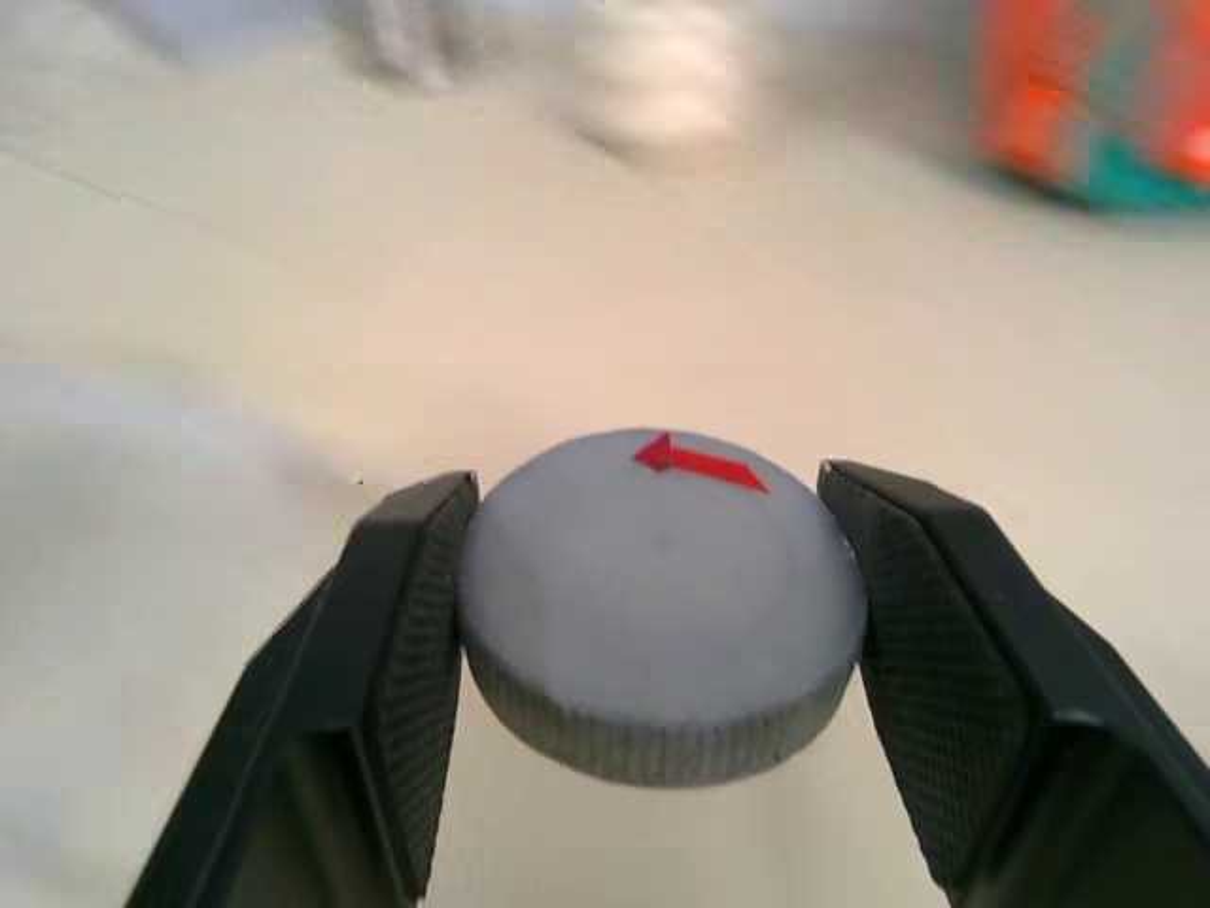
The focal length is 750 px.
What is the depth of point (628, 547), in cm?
8.2
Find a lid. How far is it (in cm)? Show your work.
Location: (658, 602)
Edges: (460, 587), (863, 630)
Size in the image = sqrt((863 - 460)^2 + (630 - 587)^2) = 405 px
Physical size ≈ 4.4 cm
Depth = focal length * physical size / size in the image = 750 * 4.4 / 405 = 8.1 cm
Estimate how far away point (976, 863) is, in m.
0.063
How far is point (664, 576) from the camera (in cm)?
7.9
